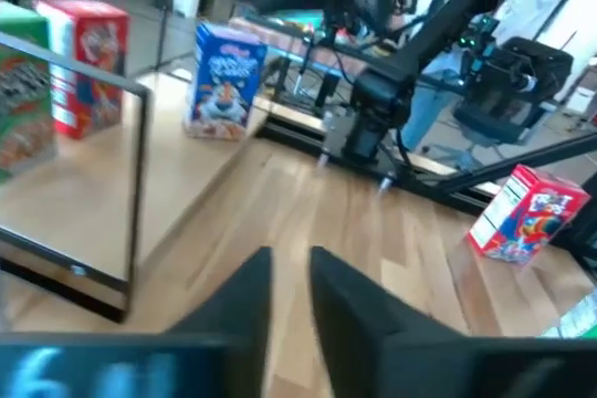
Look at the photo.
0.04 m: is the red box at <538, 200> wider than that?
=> yes
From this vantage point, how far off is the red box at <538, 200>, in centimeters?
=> 42.9 cm
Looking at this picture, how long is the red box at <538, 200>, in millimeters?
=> 124 mm
